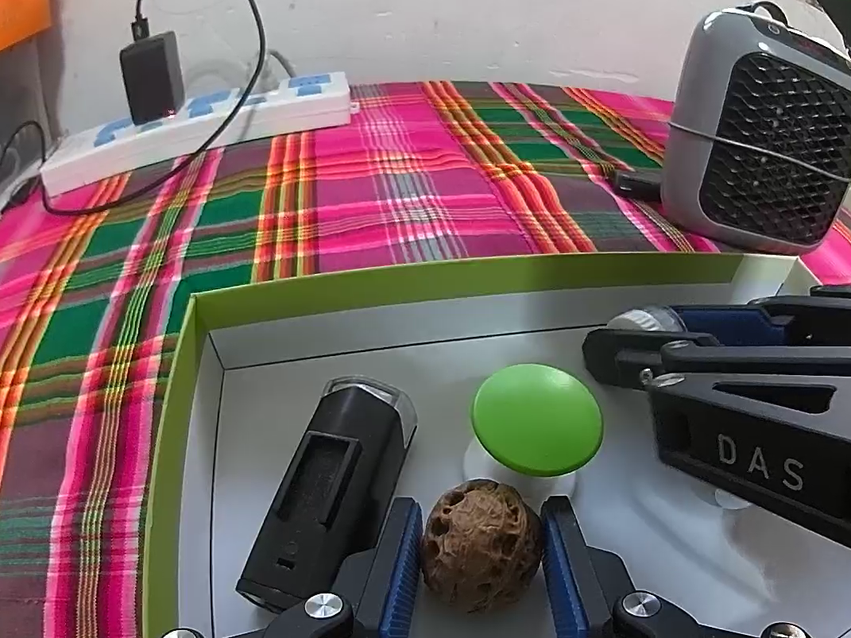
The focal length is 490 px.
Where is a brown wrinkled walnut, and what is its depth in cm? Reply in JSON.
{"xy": [481, 536], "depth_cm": 10.1}
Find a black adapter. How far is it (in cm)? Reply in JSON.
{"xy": [151, 59], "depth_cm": 22.7}
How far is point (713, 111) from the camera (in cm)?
18.8
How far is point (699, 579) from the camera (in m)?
0.124
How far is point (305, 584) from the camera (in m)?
0.095
